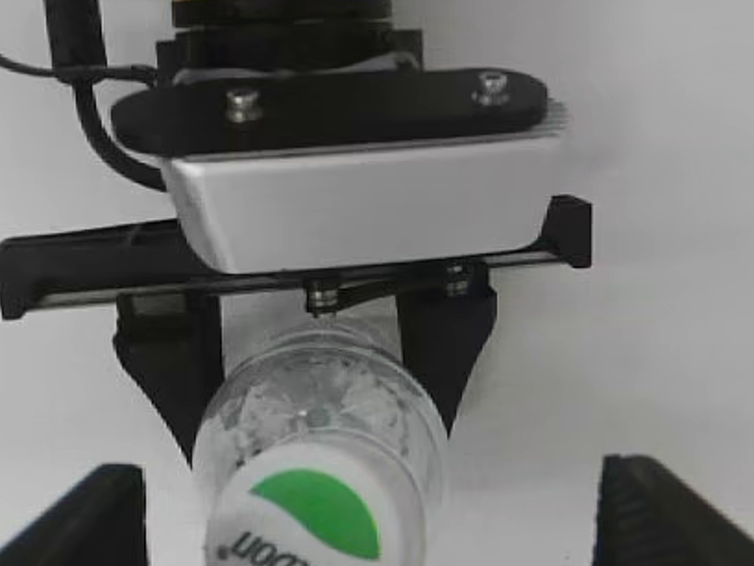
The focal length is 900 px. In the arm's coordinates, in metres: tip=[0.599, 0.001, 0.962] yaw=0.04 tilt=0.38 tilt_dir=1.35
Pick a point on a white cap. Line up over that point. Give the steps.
White cap: at (318, 555)
Going straight down, the gripper lands at: (365, 500)
Error right in the picture ≈ -0.007 m
Error up in the picture ≈ -0.009 m
Picture right, in the arm's axes = (cos(yaw), sin(yaw)) = (cos(0.04), sin(0.04)) = (0.999, 0.040)
Picture up, in the arm's axes = (-sin(yaw), cos(yaw)) = (-0.040, 0.999)
Move = error right * picture right + error up * picture up = -0.007 * (0.999, 0.040) + (-0.009) * (-0.040, 0.999) = (-0.007, -0.009) m
Goal = tip + move = (0.599, 0.001) + (-0.007, -0.009) = (0.592, -0.008) m
Distance to move = sqrt((-0.007)^2 + (-0.009)^2) = 0.011 m
Lined up before the move (within 0.02 m)? 0.011 < 0.02, so yes
